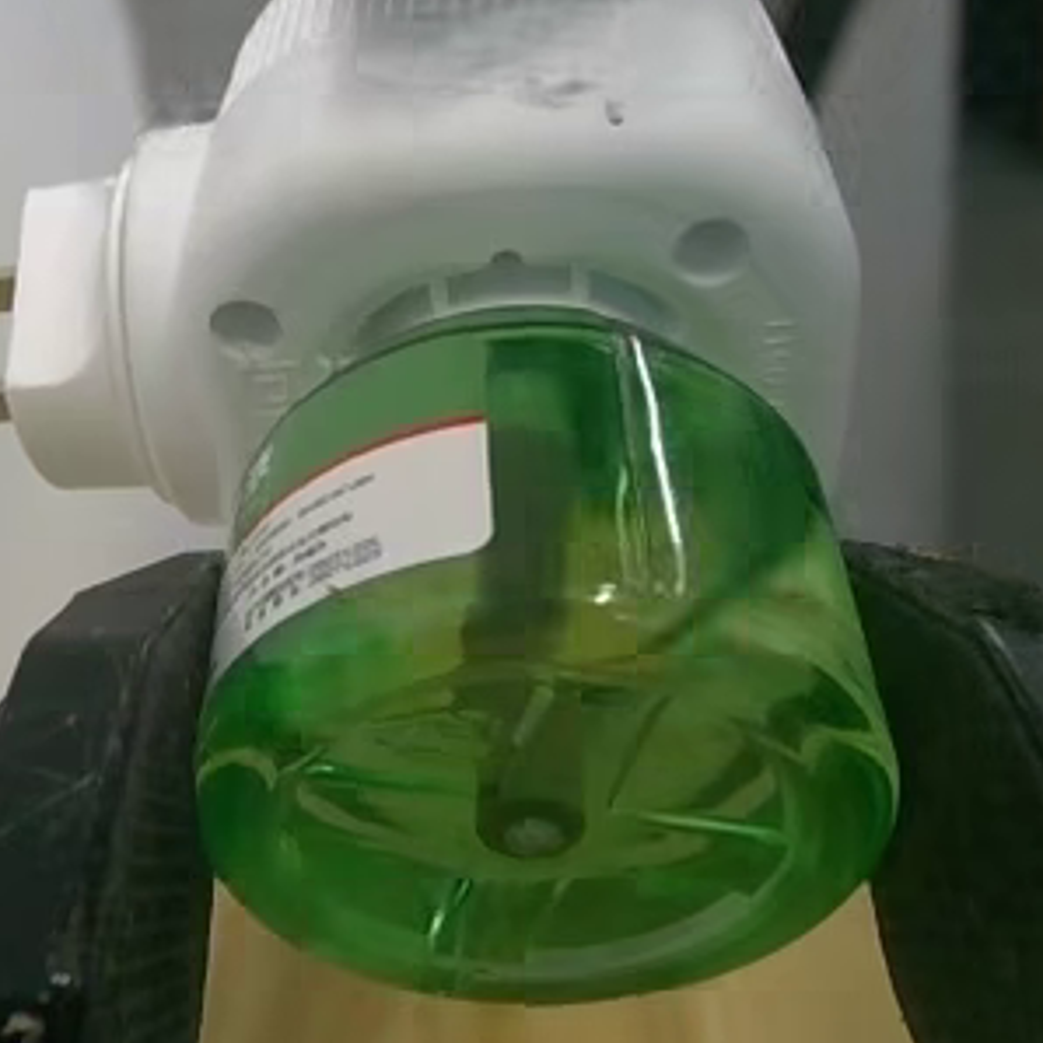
The true width of the squat green translucent bottle is 38 millimetres.
The estimated depth of the squat green translucent bottle from the camera is 75 millimetres.
